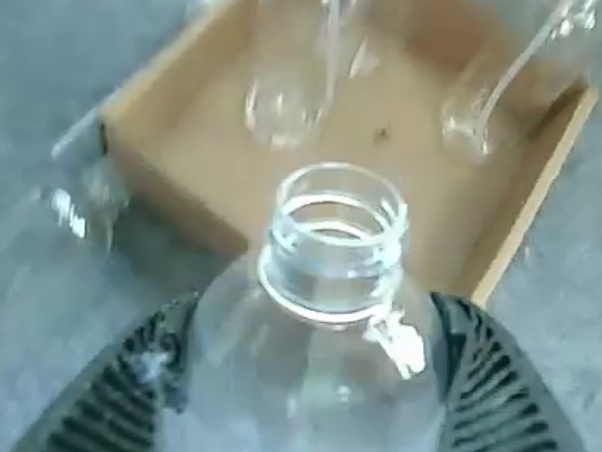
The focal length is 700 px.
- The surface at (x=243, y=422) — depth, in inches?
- 4.3 inches
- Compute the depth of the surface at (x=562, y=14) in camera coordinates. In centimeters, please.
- 25.2 centimeters
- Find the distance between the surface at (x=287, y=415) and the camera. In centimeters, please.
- 10.6 centimeters
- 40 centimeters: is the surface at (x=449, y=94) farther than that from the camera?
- No
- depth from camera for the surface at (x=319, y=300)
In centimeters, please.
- 10.0 centimeters
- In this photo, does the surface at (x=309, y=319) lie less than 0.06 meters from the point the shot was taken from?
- No
